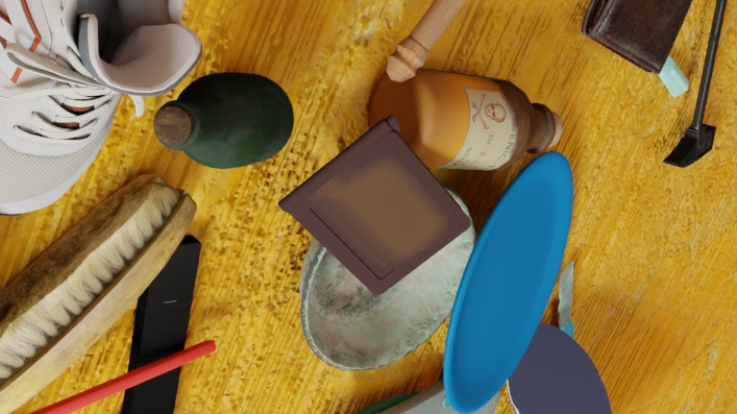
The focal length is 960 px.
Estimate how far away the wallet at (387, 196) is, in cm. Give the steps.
Endpoints: (324, 248), (427, 167)
Real size ≈ 8.7 cm
Size in the image = √((427 − 324)² + (248 − 167)²) = 131 px
Depth = focal length × real size ÷ size in the image = 960 × 8.7 ÷ 131 = 63.8 cm
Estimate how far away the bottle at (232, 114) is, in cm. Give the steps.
Endpoints: (153, 120), (293, 120)
Real size ≈ 7.5 cm
Size in the image = 293 − 153 = 140 px
Depth = focal length × real size ÷ size in the image = 960 × 7.5 ÷ 140 = 51.4 cm
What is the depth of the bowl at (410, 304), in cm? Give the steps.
Endpoints: (298, 284), (459, 284)
Real size ≈ 12.0 cm
Size in the image = 459 − 298 = 161 px
Depth = focal length × real size ÷ size in the image = 960 × 12.0 ÷ 161 = 71.6 cm
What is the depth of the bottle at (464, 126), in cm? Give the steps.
Endpoints: (367, 110), (561, 136)
Real size ≈ 14.2 cm
Size in the image = √((561 − 367)² + (136 − 110)²) = 196 px
Depth = focal length × real size ÷ size in the image = 960 × 14.2 ÷ 196 = 69.6 cm
